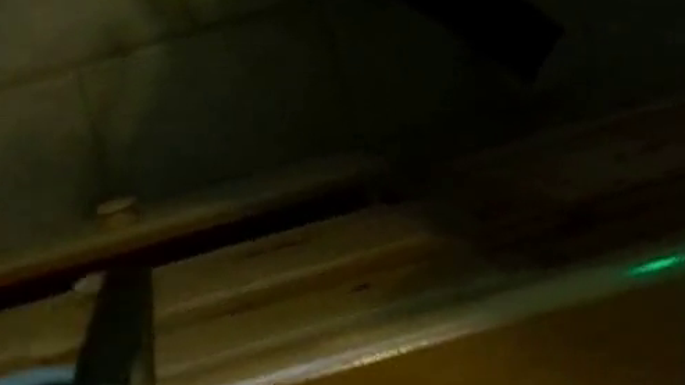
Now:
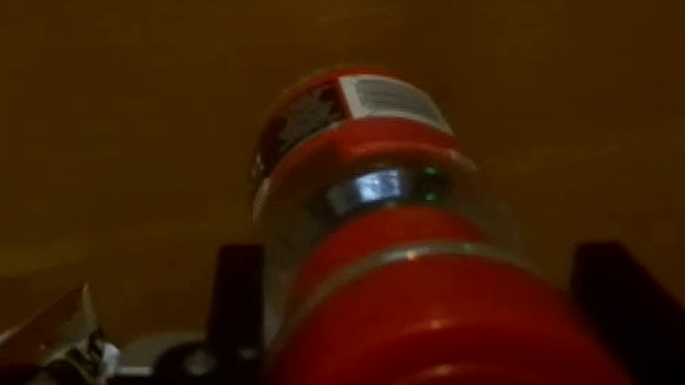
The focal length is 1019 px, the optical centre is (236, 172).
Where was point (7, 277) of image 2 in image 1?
out of view
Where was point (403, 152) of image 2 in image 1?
out of view
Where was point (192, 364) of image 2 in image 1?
on the gripper
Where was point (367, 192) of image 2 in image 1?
out of view
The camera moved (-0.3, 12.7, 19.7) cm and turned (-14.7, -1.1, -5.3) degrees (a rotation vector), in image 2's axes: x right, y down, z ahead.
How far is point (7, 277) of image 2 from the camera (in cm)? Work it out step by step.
Match in image 1: out of view, so can't triangulate
Depth by eye ≈ 28.1 cm
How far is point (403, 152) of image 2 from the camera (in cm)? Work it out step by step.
Match in image 1: out of view, so can't triangulate
Depth by eye ≈ 17.6 cm
